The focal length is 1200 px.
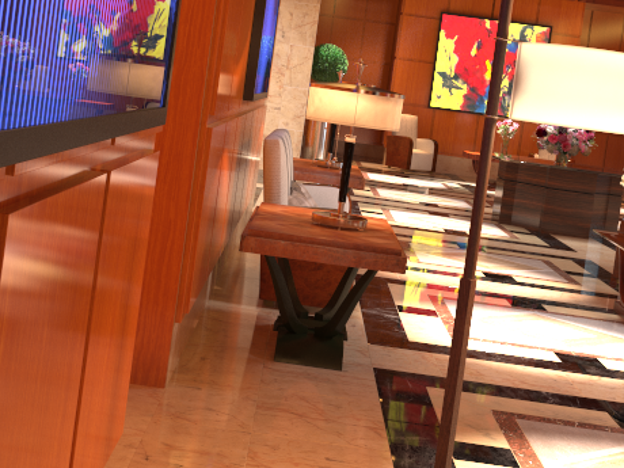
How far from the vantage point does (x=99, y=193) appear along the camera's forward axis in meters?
2.27

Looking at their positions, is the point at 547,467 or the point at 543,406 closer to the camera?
the point at 547,467

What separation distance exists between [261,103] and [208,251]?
4.19 metres

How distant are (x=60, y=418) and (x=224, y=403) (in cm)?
252

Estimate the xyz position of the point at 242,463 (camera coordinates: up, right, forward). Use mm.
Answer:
(-747, -232, 4034)

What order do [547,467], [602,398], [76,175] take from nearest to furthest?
[76,175]
[547,467]
[602,398]

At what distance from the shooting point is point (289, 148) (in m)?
7.59

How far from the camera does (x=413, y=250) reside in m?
10.2

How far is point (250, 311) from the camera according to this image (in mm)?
6587

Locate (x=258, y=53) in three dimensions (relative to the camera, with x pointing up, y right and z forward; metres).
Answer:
(0.98, -0.29, 6.47)

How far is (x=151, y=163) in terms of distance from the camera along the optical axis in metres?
2.98

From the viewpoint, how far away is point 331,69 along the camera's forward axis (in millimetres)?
18914

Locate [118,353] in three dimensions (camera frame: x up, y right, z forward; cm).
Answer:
(-28, -46, 289)

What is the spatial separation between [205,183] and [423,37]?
1717cm

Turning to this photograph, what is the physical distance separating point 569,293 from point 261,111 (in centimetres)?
266

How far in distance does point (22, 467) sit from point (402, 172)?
727 inches

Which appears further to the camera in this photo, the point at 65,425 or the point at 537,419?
the point at 537,419

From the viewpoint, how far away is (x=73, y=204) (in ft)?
6.64

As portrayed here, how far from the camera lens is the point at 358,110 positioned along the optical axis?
216 inches

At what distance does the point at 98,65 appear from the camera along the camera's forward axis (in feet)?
5.81

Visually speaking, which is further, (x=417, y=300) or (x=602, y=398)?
(x=417, y=300)

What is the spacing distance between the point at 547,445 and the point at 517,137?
17.3m

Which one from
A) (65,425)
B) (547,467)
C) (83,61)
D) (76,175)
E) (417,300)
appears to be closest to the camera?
(83,61)
